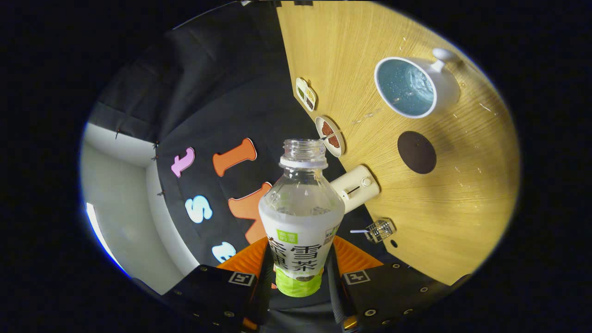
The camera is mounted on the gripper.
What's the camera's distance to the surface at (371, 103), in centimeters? approx. 26.8 cm
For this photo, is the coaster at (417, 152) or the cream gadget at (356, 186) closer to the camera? the coaster
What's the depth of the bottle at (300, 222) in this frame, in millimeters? approx. 81 mm
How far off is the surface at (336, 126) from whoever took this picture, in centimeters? approx. 50.2 cm
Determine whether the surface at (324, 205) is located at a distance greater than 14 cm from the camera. no
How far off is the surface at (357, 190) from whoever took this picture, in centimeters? approx. 42.3 cm
